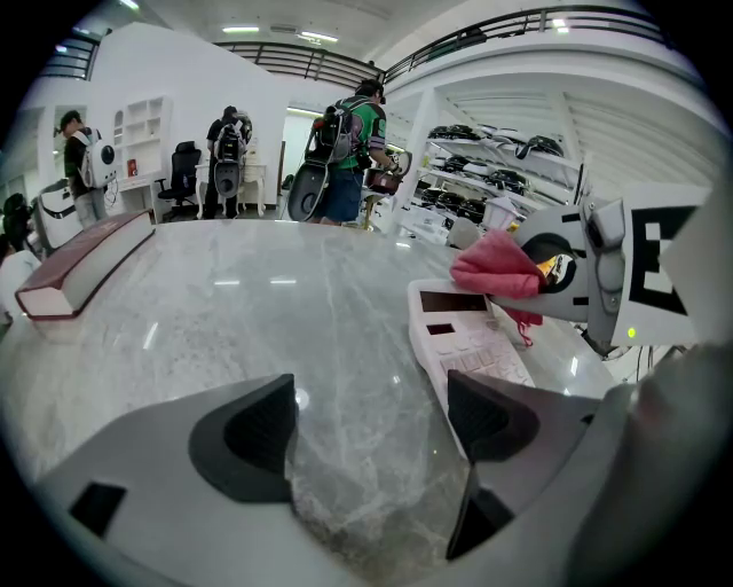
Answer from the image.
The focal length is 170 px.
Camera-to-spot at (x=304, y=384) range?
~102 millimetres
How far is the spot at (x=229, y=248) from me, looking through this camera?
~199 millimetres
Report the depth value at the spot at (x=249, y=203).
~2348 millimetres
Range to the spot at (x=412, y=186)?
~2284 millimetres
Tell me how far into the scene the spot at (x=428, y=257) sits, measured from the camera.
~373 millimetres
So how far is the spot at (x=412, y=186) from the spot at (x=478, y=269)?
~2680 millimetres
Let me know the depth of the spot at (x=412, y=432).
~91 millimetres
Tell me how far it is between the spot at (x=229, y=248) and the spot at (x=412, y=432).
~292 millimetres
